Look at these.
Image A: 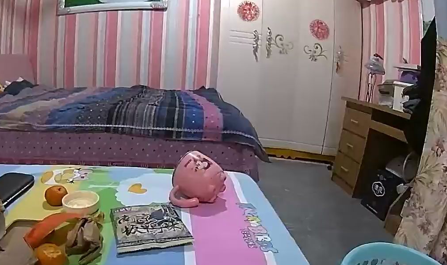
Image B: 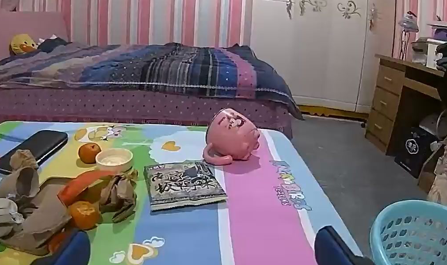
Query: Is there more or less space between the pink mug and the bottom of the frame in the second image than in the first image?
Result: more
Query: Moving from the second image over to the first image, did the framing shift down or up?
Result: up
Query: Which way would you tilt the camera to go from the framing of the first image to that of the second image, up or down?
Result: down
